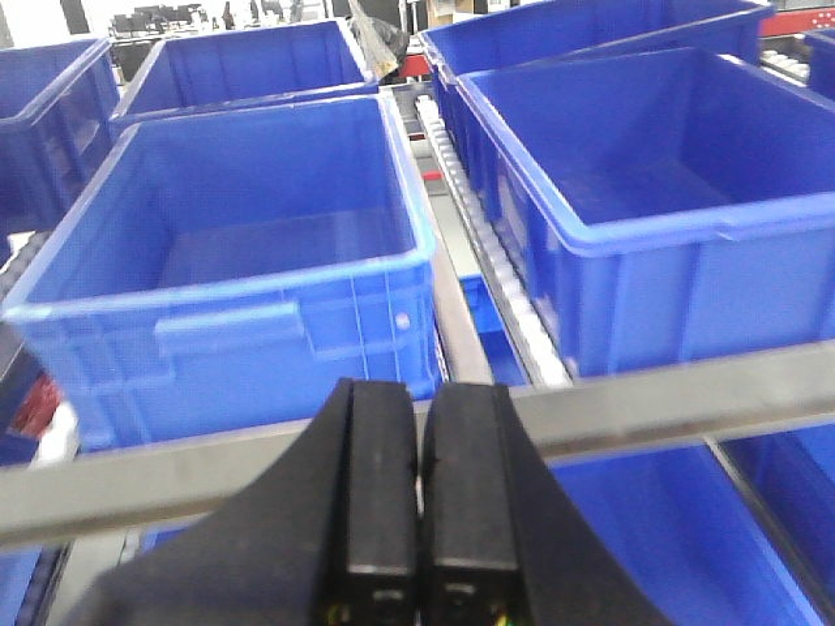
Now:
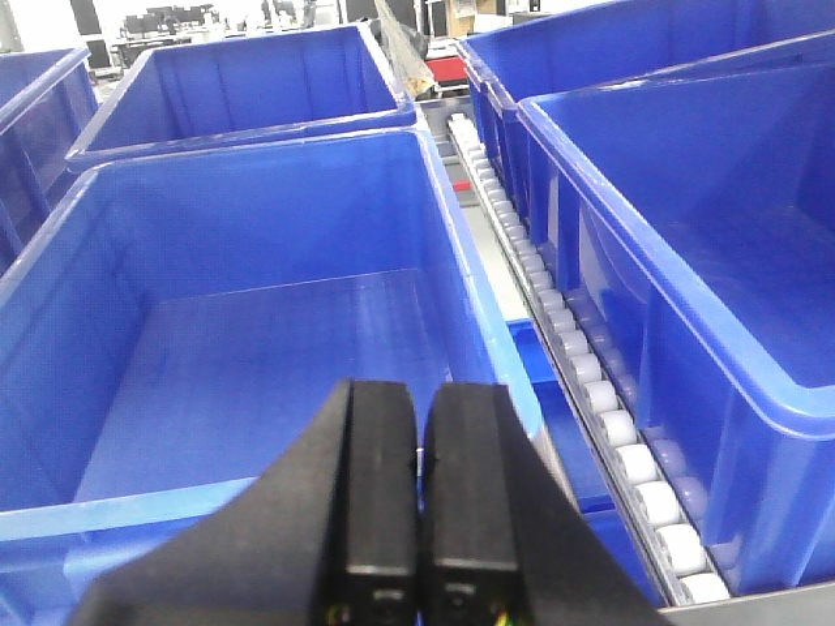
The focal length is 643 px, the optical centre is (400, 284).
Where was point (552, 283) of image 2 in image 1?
[485, 219]
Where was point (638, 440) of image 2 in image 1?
[532, 311]
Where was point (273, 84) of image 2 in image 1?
[265, 68]
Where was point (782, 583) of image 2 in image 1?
[605, 371]
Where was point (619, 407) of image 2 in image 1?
[522, 294]
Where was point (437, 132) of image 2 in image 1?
[407, 111]
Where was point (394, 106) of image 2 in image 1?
[362, 80]
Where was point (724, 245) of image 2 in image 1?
[619, 189]
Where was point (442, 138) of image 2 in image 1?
[411, 117]
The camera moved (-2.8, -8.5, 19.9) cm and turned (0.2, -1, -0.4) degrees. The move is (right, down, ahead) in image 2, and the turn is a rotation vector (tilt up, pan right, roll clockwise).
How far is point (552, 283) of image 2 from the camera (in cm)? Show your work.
In image 1: (485, 219)
Lens distortion: small
With the camera's turn undone = (485, 219) rotated by (-0.2, 1, 0.4) degrees = (497, 222)
Disparity in y = 222 - 283 = -61 px
Pixels from centre = 222 - 284 = -62 px
Depth = (focal length * move down - pixels from centre * move ahead) / disparity = (643 * (-8.5) - (-62) * 19.9) / (-61) = (-5465.5 - (-1233.8)) / (-61) = -4231.7 / (-61) = 69.4 cm
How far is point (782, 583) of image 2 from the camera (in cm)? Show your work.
In image 1: (605, 371)
Lens distortion: small
With the camera's turn undone = (605, 371) rotated by (-0.2, 1, 0.4) degrees = (617, 375)
Disparity in y = 375 - 583 = -208 px
Pixels from centre = 375 - 284 = 91 px
Depth = (focal length * move down - pixels from centre * move ahead) / disparity = (643 * (-8.5) - 91 * 19.9) / (-208) = (-5465.5 - 1810.9) / (-208) = -7276.4 / (-208) = 35.0 cm
